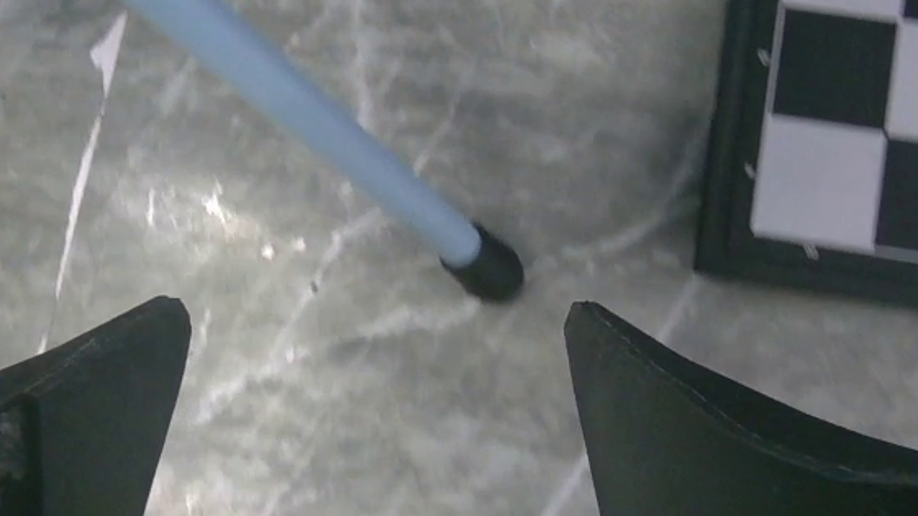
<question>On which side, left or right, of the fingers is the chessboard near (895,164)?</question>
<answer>Right</answer>
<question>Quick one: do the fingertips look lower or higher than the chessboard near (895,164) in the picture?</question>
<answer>Lower</answer>
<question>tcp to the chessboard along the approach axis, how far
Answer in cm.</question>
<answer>7.1 cm</answer>
